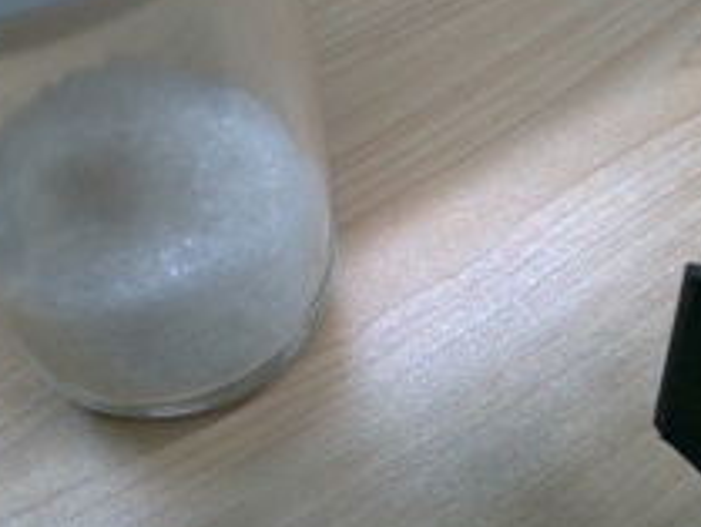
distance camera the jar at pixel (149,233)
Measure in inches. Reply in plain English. It's roughly 3.2in from the lens.
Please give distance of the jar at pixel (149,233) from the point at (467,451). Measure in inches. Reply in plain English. Just about 2.5in.
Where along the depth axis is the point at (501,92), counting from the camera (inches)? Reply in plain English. 6.6in from the camera.
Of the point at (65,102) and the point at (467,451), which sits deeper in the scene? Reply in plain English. The point at (467,451) is further away.
